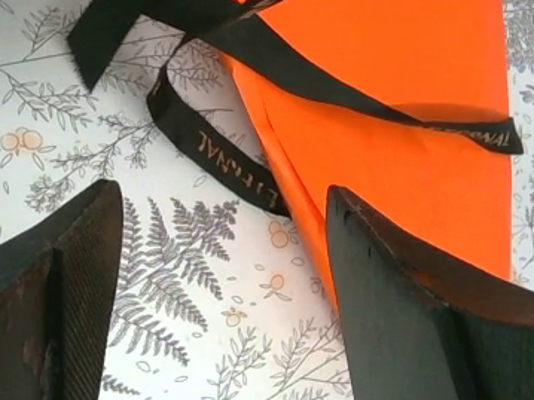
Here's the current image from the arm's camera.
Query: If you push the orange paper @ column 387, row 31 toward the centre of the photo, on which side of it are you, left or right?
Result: right
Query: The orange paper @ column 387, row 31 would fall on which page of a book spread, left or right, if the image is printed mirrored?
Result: left
